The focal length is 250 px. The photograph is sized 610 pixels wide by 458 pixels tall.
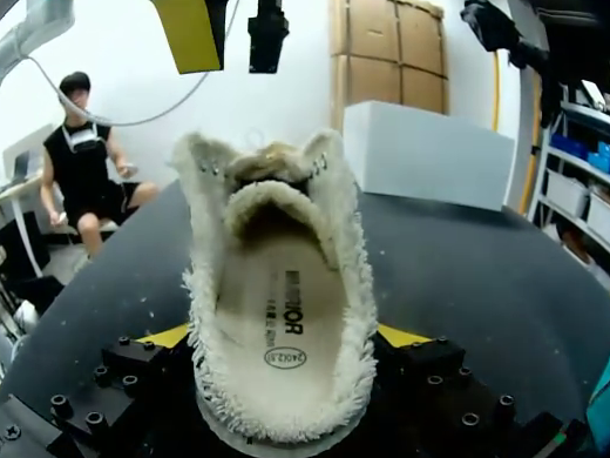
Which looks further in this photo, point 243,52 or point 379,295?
point 243,52

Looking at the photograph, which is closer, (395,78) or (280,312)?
(280,312)

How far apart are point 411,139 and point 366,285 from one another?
0.319 metres

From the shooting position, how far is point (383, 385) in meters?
0.080

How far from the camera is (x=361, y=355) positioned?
0.076 meters

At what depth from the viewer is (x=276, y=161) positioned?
0.579 feet

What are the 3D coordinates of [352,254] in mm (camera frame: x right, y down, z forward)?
(20, 10, 101)

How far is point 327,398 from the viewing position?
71 millimetres

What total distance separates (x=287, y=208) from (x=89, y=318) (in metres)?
0.156

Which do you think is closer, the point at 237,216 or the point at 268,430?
the point at 268,430

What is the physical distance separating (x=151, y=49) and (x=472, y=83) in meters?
2.123

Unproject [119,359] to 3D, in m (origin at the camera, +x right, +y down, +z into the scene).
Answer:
(-0.058, 0.041, 0.054)

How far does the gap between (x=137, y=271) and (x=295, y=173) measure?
0.149 metres

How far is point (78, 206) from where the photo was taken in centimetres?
90.8

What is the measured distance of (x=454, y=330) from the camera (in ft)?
0.428

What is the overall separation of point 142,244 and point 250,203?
158mm

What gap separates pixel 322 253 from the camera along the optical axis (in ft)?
0.490

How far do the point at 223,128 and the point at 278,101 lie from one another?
38.9 cm

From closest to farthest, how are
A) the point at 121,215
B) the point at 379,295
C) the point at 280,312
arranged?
the point at 280,312 → the point at 379,295 → the point at 121,215

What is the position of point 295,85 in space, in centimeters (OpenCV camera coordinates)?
(-4.6, -89.5, 136.3)

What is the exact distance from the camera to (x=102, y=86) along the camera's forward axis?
1.152 m

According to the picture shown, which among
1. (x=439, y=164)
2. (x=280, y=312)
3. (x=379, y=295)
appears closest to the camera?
(x=280, y=312)

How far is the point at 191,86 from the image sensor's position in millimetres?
1297
